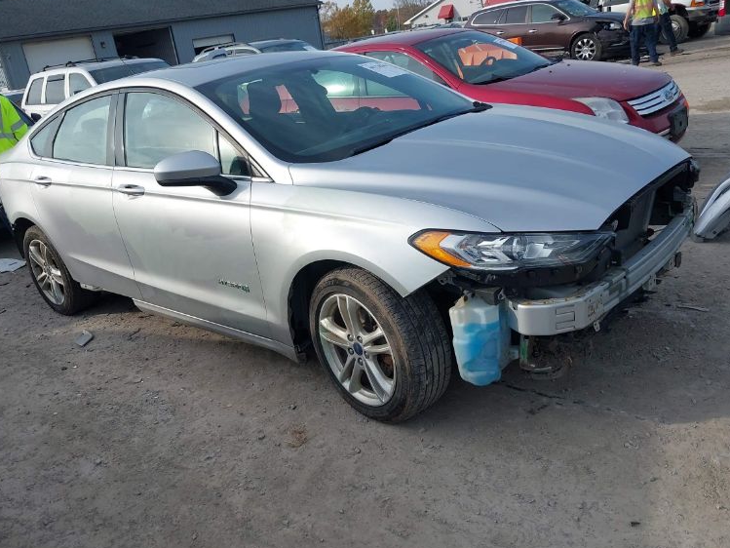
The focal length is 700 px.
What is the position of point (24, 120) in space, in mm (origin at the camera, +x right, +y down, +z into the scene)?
(-3505, -1581, 7140)

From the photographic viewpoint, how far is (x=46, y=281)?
17.9 ft

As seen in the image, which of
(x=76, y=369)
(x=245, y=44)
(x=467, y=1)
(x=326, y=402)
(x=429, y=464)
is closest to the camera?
(x=429, y=464)

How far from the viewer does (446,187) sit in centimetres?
303

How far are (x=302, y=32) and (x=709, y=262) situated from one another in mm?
38839

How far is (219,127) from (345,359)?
53.5 inches

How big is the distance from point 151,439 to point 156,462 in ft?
0.78

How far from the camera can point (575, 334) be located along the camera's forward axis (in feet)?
9.98

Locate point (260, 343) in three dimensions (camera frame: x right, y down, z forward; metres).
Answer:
(-0.57, 0.38, 3.78)

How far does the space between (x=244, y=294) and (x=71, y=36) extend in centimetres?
3231

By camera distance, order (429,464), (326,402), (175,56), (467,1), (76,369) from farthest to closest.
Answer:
(467,1) → (175,56) → (76,369) → (326,402) → (429,464)

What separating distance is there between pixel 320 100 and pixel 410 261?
1442mm

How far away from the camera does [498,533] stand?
263 centimetres

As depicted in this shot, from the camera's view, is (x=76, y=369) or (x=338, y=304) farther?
(x=76, y=369)

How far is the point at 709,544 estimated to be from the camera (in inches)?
96.0

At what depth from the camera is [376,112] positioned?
13.1 ft

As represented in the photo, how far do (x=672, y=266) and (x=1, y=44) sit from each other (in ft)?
102

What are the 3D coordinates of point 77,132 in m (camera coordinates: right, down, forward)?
(-1.92, -0.95, 4.64)

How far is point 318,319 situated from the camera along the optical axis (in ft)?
11.2

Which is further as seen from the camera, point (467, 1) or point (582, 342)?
point (467, 1)

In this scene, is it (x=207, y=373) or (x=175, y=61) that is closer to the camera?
(x=207, y=373)

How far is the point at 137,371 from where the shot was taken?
4.37 meters

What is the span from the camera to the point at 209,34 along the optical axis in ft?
119
